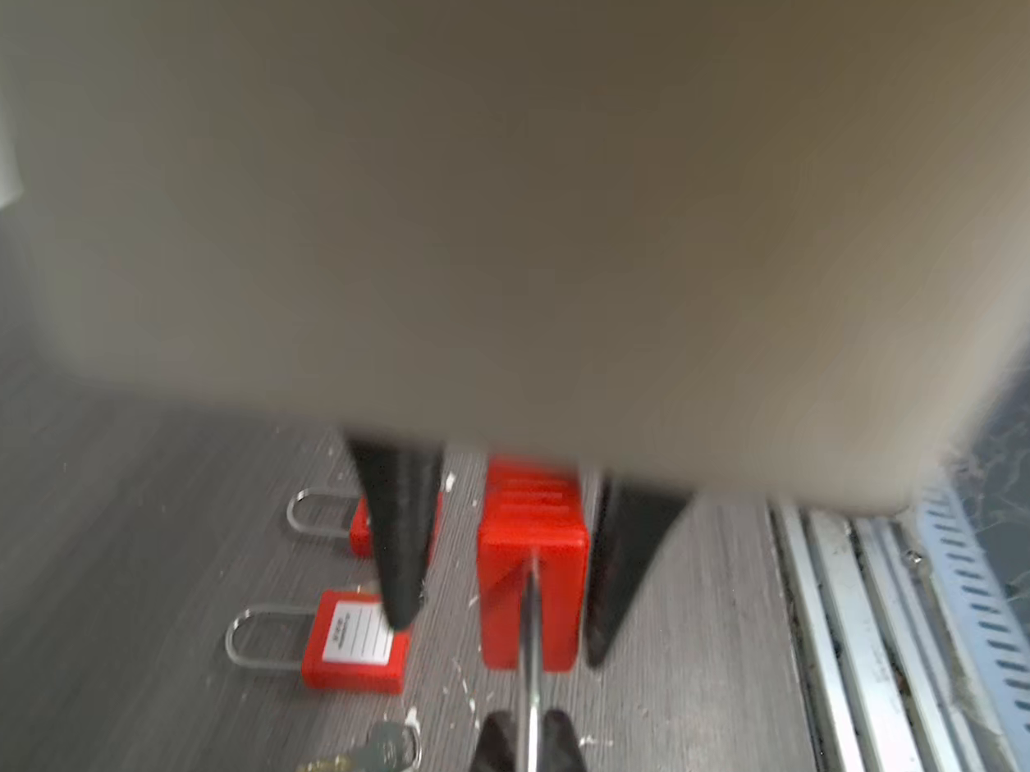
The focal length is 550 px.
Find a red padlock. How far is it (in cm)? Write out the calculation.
Pixel: (532, 516)
Edge pixels: (476, 561), (585, 573)
Size in the image = √((585 − 476)² + (573 − 561)²) = 110 px
Real size ≈ 2.0 cm
Depth = focal length × real size / size in the image = 550 × 2.0 / 110 = 10.0 cm
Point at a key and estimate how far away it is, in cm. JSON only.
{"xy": [390, 751], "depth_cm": 24.7}
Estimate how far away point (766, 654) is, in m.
0.300
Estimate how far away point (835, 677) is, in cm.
29.4
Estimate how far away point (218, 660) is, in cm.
26.7
